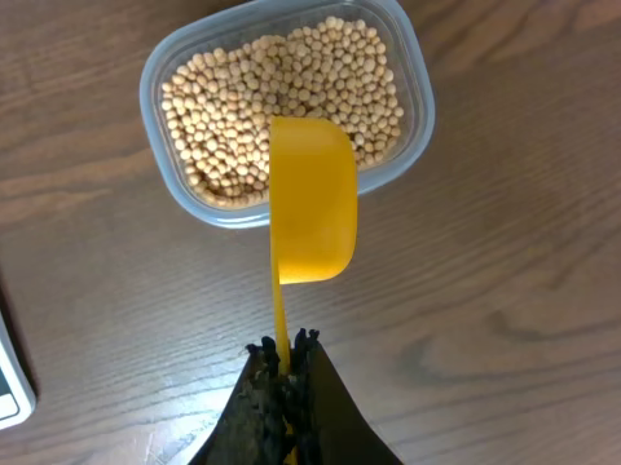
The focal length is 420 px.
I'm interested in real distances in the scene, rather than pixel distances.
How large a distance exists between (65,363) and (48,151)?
0.155 meters

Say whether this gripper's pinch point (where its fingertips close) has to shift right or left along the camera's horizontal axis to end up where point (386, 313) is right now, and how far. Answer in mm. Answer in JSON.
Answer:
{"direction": "right", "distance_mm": 64}

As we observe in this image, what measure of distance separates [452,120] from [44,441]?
38.5cm

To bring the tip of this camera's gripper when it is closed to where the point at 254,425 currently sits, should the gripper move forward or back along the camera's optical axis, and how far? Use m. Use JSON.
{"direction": "back", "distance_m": 0.028}

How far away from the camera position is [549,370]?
0.339 metres

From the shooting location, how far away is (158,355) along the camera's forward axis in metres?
0.302

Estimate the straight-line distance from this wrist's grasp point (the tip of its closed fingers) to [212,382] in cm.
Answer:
23.6

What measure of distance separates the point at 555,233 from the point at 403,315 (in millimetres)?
133

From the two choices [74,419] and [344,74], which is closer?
[344,74]

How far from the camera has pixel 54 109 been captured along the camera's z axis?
0.932ft

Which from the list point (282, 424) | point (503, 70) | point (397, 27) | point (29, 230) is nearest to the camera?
point (282, 424)

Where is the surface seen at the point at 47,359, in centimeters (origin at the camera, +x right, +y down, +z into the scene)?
(-19.3, 9.4, 29.2)

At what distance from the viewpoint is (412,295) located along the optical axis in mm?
323

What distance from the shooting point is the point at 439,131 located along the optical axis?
320 millimetres

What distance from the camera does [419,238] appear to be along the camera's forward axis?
1.055ft

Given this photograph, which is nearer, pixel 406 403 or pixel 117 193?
pixel 117 193

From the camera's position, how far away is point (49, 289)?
0.950 ft

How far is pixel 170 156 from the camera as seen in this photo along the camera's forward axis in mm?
227

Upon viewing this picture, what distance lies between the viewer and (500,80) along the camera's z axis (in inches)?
12.74

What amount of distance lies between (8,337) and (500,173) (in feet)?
1.234

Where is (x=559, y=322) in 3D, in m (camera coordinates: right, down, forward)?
(0.190, 0.069, 0.338)

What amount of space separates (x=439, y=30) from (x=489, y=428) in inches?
11.99

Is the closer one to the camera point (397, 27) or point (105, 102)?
point (397, 27)

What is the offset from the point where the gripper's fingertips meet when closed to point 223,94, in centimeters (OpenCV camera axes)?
(-4.5, -11.8, 15.5)

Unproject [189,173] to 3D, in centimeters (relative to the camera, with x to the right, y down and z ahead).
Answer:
(-7.1, -3.4, 24.0)

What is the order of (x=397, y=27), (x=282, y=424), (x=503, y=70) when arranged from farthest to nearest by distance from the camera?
(x=503, y=70)
(x=397, y=27)
(x=282, y=424)

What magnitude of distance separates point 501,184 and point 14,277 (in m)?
0.366
